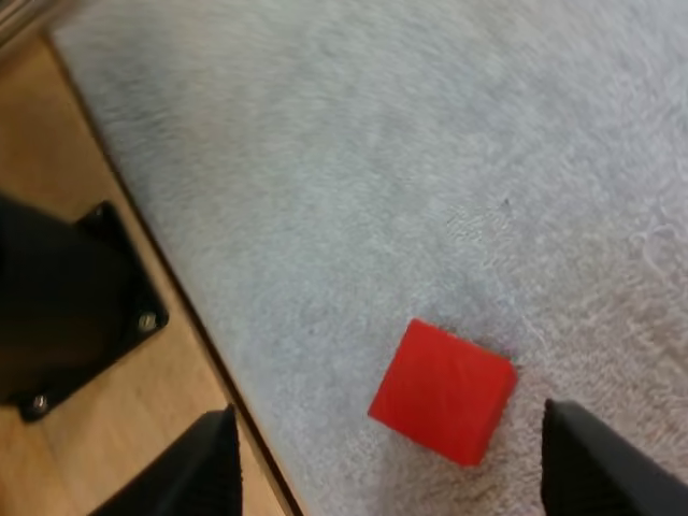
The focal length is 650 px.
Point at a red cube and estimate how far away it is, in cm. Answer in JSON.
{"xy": [441, 391], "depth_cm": 22.5}
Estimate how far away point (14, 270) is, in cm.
24.7
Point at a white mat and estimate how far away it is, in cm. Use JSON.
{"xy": [354, 161], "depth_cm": 30.0}
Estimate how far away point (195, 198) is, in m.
0.32
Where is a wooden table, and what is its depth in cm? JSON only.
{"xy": [43, 140], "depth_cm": 36.2}
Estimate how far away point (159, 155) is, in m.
0.34
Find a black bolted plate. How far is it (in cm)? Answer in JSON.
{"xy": [131, 292], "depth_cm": 31.5}
